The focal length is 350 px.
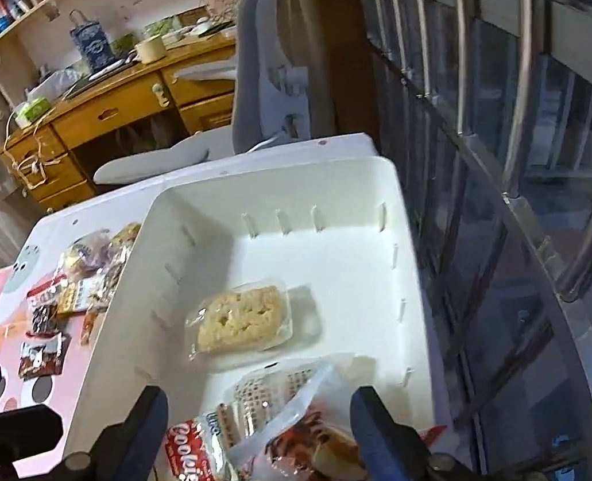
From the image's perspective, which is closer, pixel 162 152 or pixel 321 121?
pixel 162 152

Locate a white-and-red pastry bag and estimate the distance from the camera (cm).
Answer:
(321, 468), 14.1 cm

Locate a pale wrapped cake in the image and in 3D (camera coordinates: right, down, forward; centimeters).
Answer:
(269, 399), at (-1.7, 11.1, 22.8)

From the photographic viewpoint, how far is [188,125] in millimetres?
1169

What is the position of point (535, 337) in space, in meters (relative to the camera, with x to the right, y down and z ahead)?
(0.226, 0.077, 0.264)

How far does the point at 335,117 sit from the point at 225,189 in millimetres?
615

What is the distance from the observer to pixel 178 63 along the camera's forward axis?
0.992m

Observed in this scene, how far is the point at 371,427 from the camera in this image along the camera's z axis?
3.58 inches

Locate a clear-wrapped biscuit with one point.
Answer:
(240,315)

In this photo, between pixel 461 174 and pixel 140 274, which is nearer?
pixel 140 274

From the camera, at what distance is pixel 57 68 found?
52.55 inches

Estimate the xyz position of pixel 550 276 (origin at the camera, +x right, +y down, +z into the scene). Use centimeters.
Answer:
(20.8, 1.8, 23.1)

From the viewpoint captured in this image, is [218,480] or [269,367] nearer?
[218,480]

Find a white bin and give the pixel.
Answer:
[395,204]

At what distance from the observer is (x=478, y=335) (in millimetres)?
438

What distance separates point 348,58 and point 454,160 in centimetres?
46.5

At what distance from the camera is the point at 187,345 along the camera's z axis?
321mm

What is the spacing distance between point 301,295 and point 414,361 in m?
0.144

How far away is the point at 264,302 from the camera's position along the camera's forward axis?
0.305 meters

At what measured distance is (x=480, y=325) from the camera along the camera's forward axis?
1.384 ft

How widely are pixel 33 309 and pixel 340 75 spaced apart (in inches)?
31.30
